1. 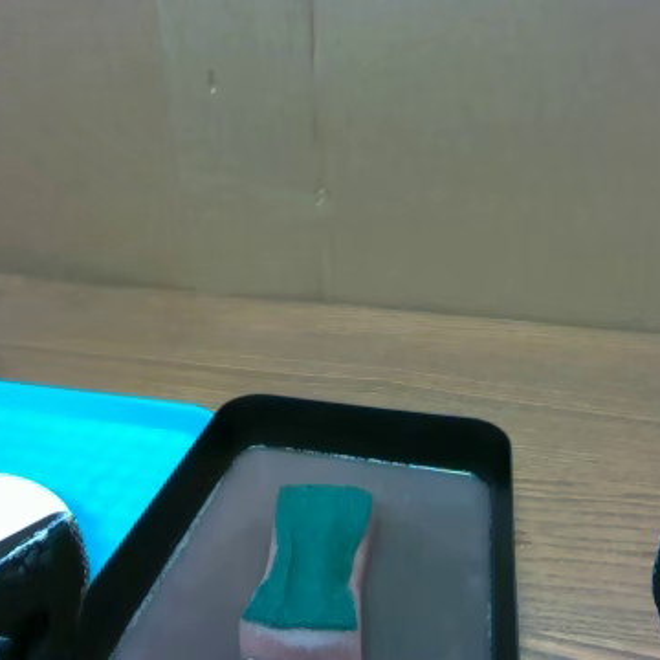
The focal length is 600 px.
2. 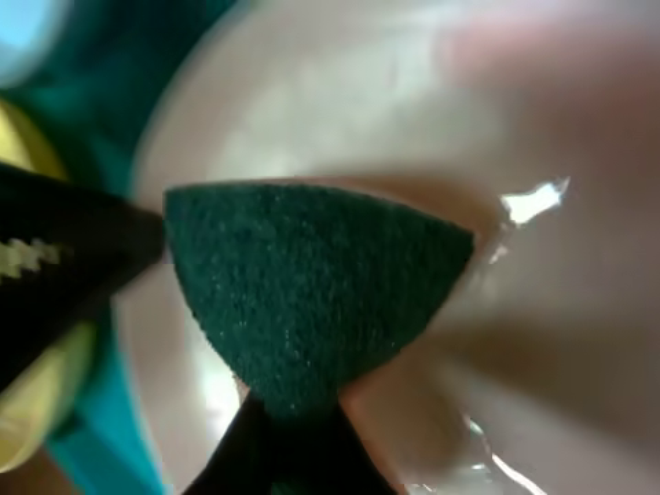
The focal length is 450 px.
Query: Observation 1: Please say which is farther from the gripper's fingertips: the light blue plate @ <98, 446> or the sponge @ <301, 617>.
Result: the light blue plate
